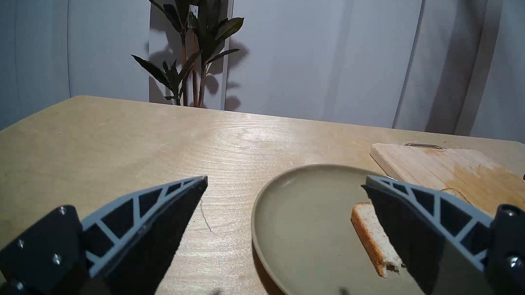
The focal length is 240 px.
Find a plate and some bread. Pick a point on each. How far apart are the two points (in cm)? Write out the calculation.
Plate: at (309, 249), depth ≈ 18.7 cm
Bread: at (383, 256), depth ≈ 17.3 cm
Difference in the image plane ≈ 5.7 cm
Depth difference = 18.7 − 17.3 = 1.4 cm
Total distance = √(difference in the image plane² + depth difference²) = √(5.7² + 1.4²) = 5.9 cm
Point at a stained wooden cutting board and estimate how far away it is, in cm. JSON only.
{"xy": [465, 174], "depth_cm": 33.3}
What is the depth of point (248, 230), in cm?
20.9
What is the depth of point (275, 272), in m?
0.15
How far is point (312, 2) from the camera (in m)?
1.65
